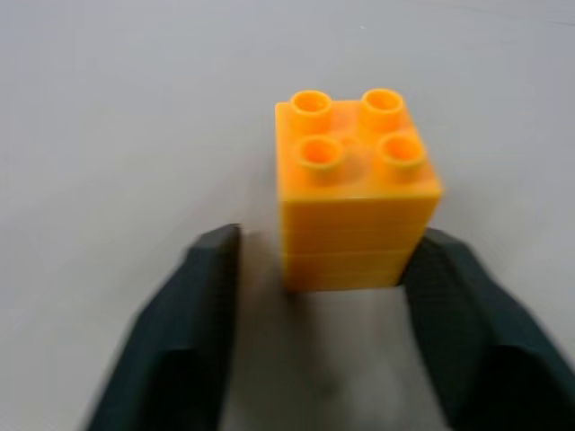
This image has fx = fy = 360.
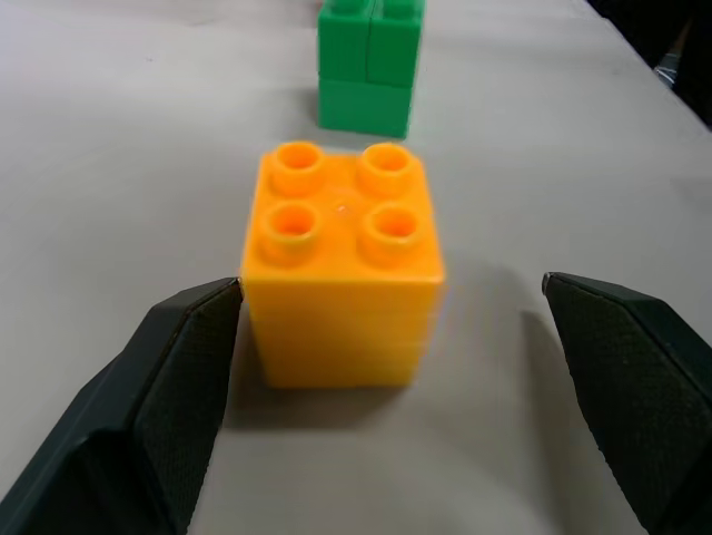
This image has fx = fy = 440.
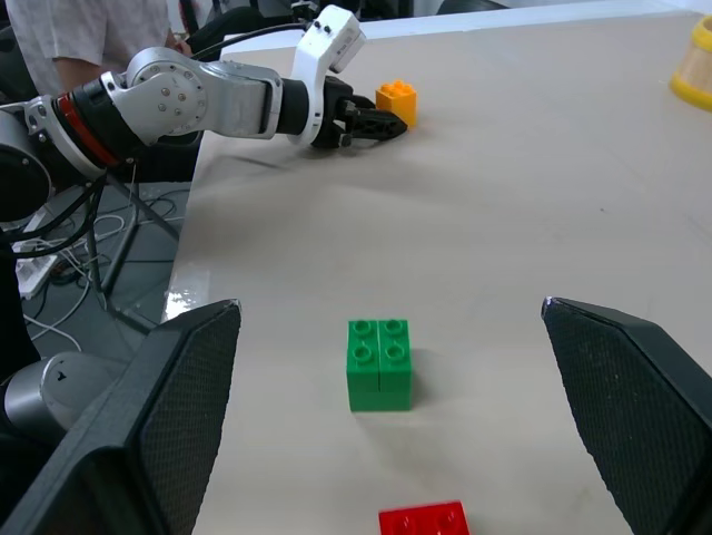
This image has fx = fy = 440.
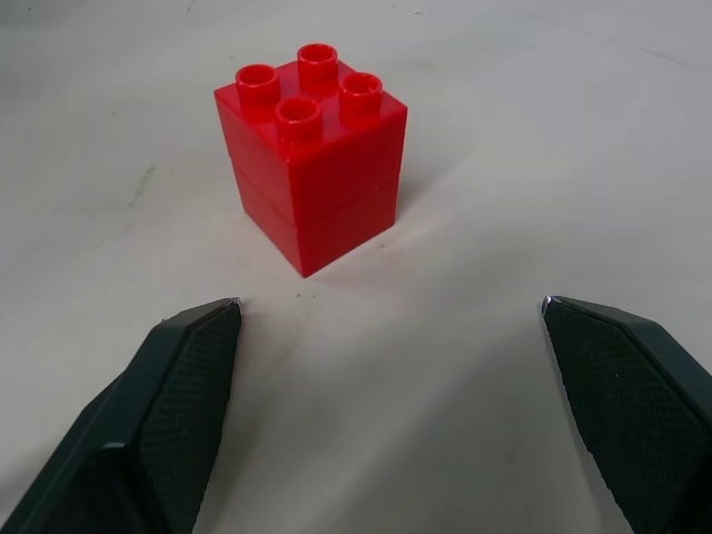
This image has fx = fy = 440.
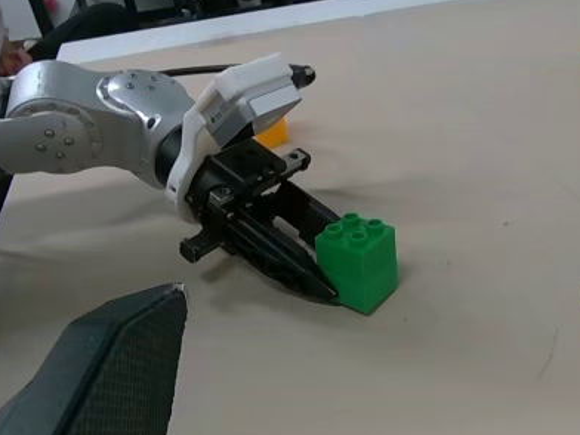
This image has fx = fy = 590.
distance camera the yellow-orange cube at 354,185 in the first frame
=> Looks like 7.1 centimeters.
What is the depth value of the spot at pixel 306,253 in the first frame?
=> The depth is 8.2 centimeters.
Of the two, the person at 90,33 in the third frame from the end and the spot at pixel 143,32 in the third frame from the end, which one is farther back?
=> The spot at pixel 143,32 in the third frame from the end, by depth.
